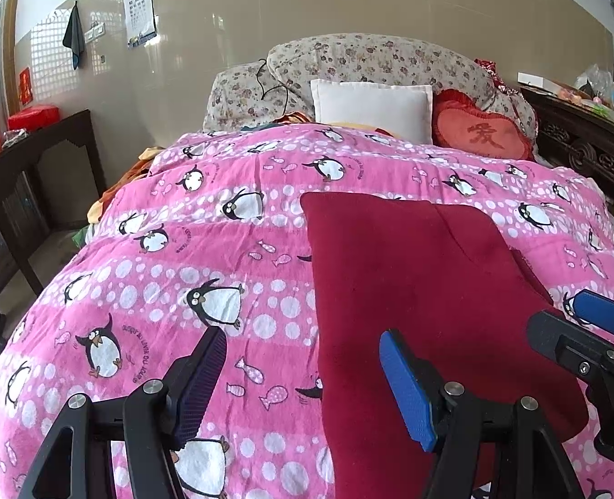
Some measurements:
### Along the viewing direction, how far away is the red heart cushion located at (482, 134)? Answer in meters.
0.741 m, roughly.

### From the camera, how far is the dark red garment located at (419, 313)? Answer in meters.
0.162 m.

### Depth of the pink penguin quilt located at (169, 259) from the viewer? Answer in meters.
Its depth is about 0.253 m.

